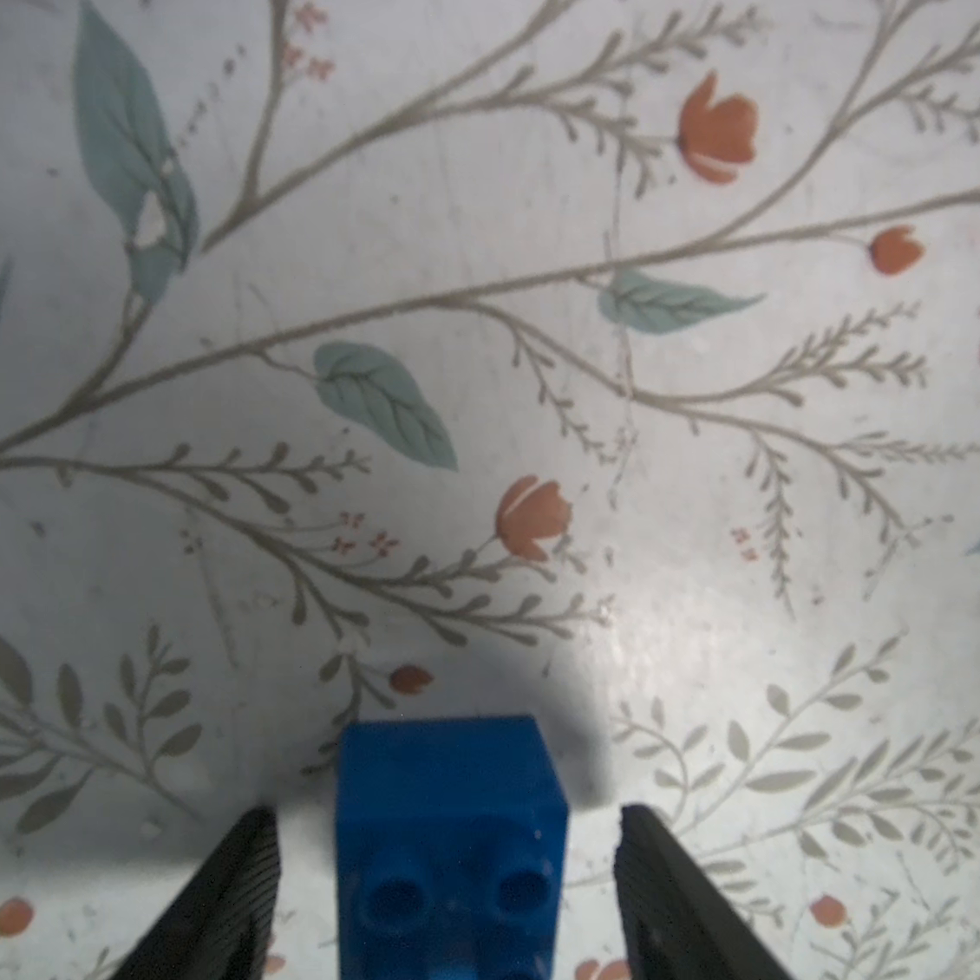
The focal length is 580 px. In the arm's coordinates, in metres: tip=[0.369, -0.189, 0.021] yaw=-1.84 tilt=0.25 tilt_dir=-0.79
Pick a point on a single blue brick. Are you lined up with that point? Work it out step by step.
Single blue brick: at (448, 849)
Going straight down, the gripper lands at: (441, 834)
Error right in the picture ≈ -0.001 m
Error up in the picture ≈ 0.010 m (as if seen from straight overhead; perspective puts the point's pixel below the landing spot)
Picture right, in the arm's axes = (cos(yaw), sin(yaw)) = (cos(-1.84), sin(-1.84)) = (-0.266, -0.964)
Picture up, in the arm's axes = (-sin(yaw), cos(yaw)) = (0.964, -0.266)
Move = error right * picture right + error up * picture up = -0.001 * (-0.266, -0.964) + 0.010 * (0.964, -0.266) = (0.010, -0.002) m
Target = tip + move = (0.369, -0.189) + (0.010, -0.002) = (0.379, -0.191) m
Length of the move = sqrt(0.010^2 + (-0.002)^2) = 0.010 m
Lined up (within 0.02 m)? 0.010 < 0.02, so yes
